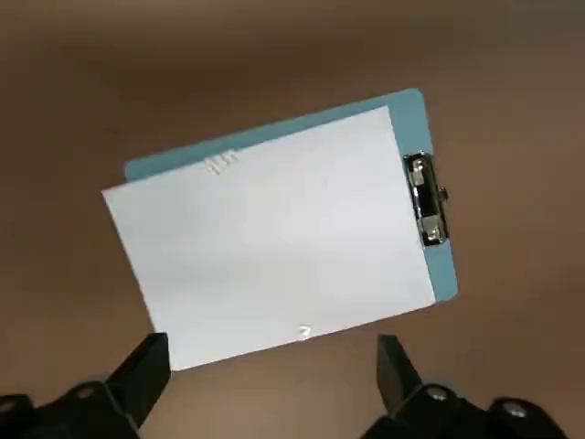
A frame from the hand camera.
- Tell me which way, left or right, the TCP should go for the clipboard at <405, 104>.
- Right
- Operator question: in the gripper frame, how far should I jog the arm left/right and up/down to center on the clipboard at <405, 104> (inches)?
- 4.5 in to the right and 5.6 in up
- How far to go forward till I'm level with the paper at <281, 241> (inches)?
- Around 8.5 in
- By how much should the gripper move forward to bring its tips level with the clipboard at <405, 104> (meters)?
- Around 0.214 m
